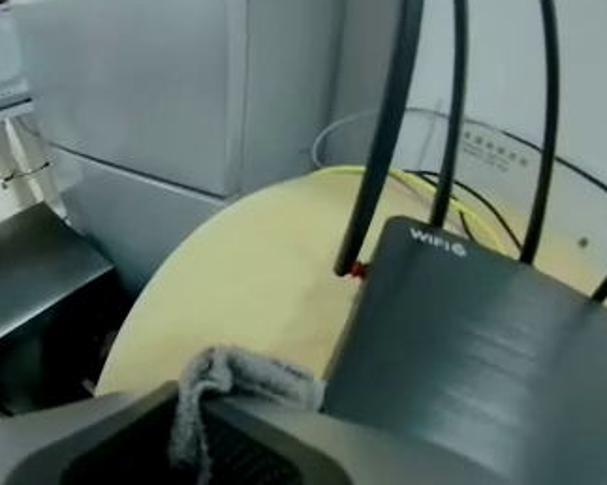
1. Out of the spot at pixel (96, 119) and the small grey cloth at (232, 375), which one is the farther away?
The spot at pixel (96, 119)
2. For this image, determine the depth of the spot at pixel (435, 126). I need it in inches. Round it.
19 inches
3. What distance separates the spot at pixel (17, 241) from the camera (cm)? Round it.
44 centimetres
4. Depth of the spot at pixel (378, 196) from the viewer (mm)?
173 millimetres
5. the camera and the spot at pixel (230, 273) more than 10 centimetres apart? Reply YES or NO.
YES
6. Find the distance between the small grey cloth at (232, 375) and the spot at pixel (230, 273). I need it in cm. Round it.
11 centimetres
